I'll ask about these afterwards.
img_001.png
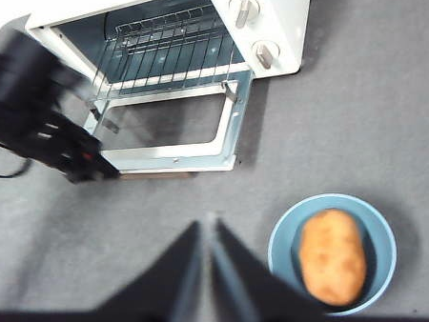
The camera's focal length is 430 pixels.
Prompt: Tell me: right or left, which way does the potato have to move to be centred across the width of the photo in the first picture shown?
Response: left

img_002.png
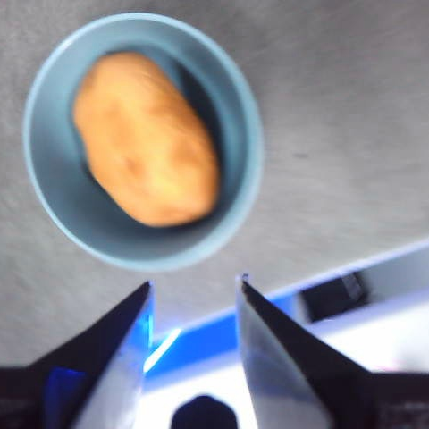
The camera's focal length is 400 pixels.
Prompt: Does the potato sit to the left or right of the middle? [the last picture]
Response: left

